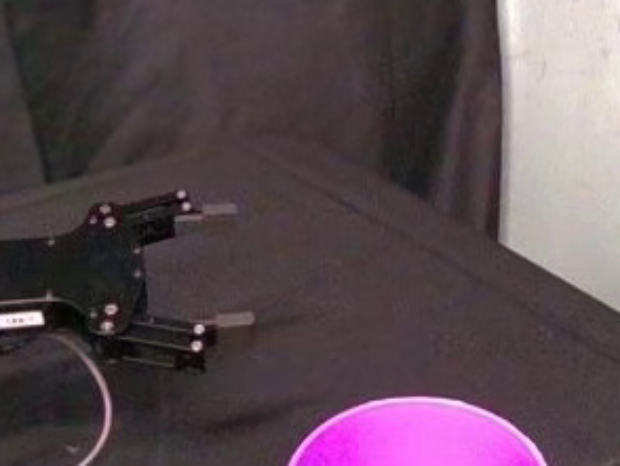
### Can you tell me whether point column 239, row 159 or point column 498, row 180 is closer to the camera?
Point column 239, row 159 is closest.

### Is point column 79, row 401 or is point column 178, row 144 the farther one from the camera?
Point column 178, row 144 is deeper.

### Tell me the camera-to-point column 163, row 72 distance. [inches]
Roughly 33.9 inches.

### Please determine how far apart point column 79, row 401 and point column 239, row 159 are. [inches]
It's about 15.6 inches.

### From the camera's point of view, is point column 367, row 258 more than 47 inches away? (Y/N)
N

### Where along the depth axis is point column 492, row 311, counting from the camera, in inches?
Roughly 22.3 inches from the viewpoint.

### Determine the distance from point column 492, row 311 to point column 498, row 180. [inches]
It's about 20.6 inches.

